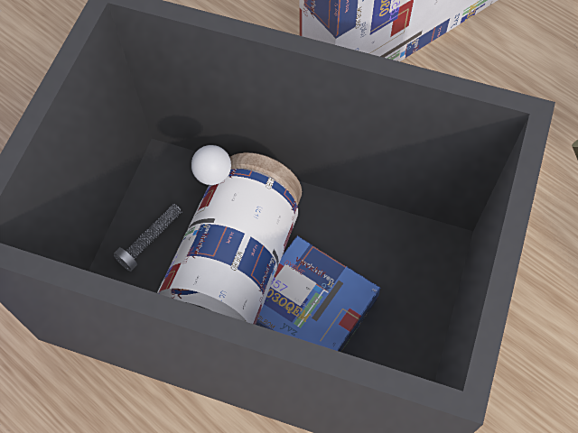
Weighing the spot at <287, 337> against the ball at <210, 164> for camera distance, the nearer is the spot at <287, 337>.
Of the jar at <237, 239> and the bolt at <145, 238>, the camera is farther from the bolt.
Ranking the spot at <11, 392> and the spot at <71, 90> by depth, the farther comes out as the spot at <11, 392>.
